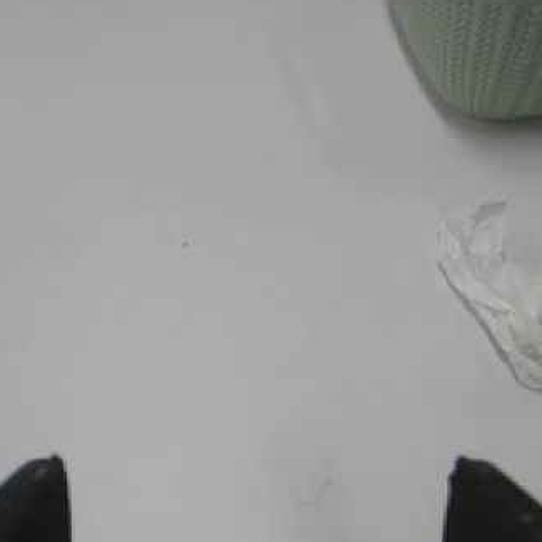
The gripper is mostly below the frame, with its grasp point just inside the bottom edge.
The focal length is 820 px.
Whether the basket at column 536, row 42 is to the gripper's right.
Yes

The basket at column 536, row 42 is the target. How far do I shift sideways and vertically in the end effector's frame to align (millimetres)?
122 mm right, 53 mm up

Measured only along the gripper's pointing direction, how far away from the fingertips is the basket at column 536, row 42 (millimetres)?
Approximately 267 mm

